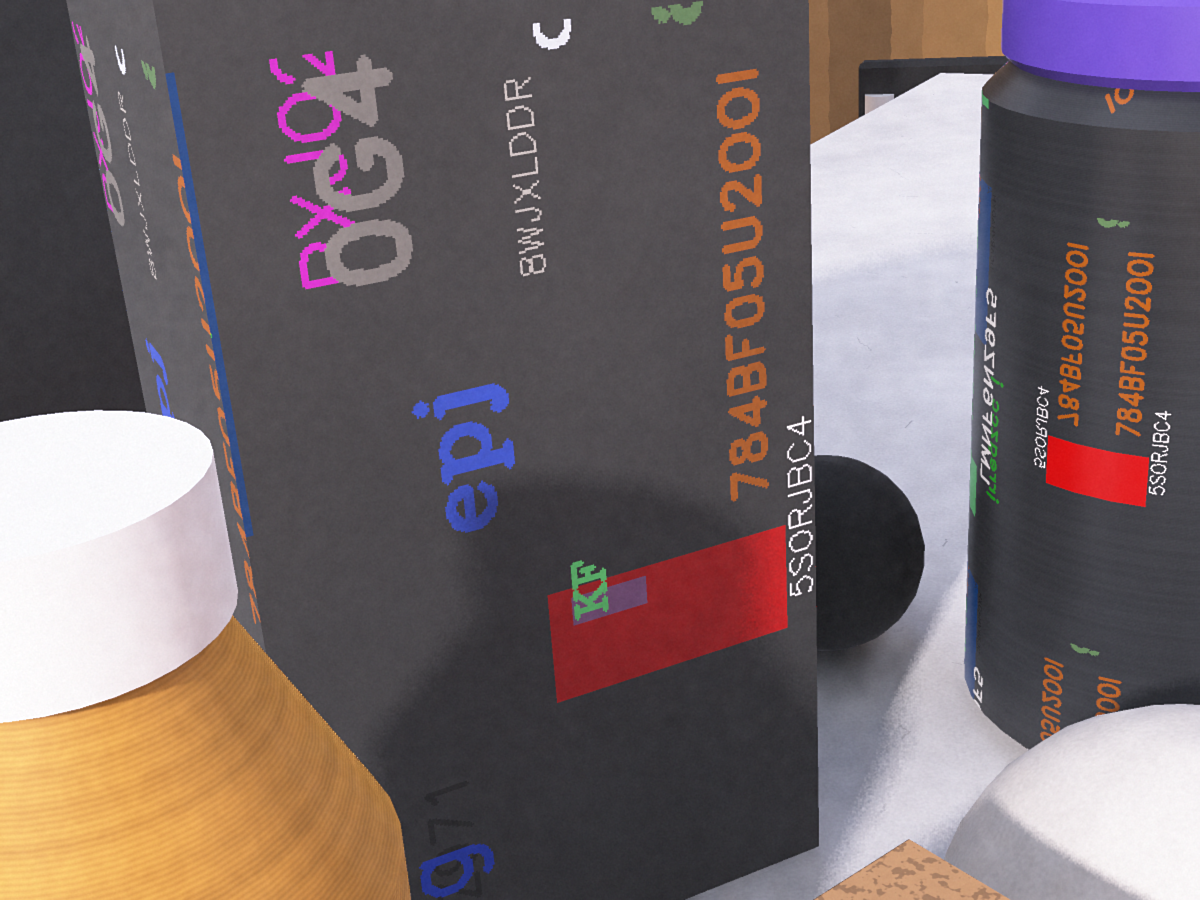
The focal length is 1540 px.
Q1. What distance is there between pixel x=136, y=342 and pixel x=1180, y=537 in cm? Number only.
A1. 18

Q2. Guess how far pixel x=136, y=342 is from the lens. Report lengths in cm. Number only.
A2. 26

Q3. How far does the camera sit from pixel x=943, y=658 in cm? Number only.
A3. 34

Q4. Find the distance between pixel x=1180, y=537 and the camera. Report lengths in cm. Number only.
A4. 26

Q5. how far away is pixel x=1041, y=723 from the camera in this shot
Report lengths in cm. Number only.
A5. 29

